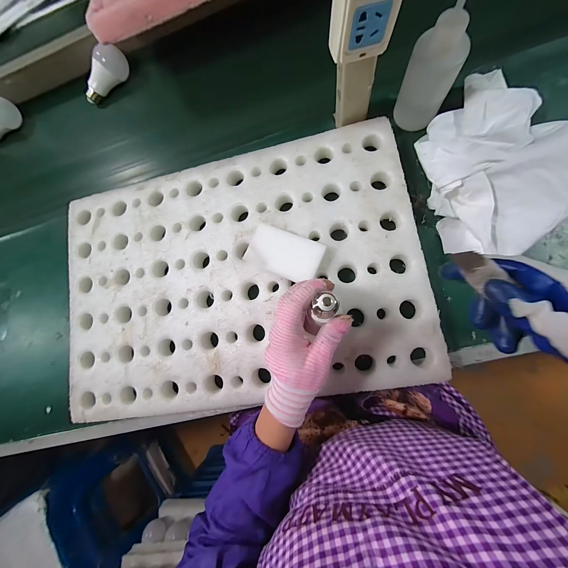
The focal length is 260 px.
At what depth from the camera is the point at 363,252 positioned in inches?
13.80

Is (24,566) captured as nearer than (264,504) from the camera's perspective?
No

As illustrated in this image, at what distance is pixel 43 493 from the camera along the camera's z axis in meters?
0.648

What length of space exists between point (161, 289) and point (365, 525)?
14.52 inches

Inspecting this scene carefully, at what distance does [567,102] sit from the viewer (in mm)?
365

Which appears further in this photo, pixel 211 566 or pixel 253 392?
pixel 253 392

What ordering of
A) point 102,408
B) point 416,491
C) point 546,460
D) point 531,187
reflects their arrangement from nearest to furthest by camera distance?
point 416,491, point 531,187, point 102,408, point 546,460

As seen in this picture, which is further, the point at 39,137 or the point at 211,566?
the point at 39,137

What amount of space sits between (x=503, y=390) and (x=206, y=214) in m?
1.341

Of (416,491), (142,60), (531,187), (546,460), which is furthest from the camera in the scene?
(546,460)

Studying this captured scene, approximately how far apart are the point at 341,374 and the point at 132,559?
2.430 feet

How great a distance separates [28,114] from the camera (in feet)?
1.877

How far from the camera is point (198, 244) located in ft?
1.305

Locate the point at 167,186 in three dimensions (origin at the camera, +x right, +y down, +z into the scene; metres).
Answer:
(-0.193, -0.162, 0.423)

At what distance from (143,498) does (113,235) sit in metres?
1.250

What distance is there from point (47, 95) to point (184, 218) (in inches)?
21.15

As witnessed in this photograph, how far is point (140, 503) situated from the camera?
3.597ft

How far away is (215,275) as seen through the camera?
15.15 inches

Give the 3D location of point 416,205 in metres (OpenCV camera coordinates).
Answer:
(0.201, -0.118, 0.386)

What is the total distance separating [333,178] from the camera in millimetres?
375

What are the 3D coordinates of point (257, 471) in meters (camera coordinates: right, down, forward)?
(-0.029, 0.202, 0.275)

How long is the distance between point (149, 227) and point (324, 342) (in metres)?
0.343

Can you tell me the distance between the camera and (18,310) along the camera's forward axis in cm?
48.0
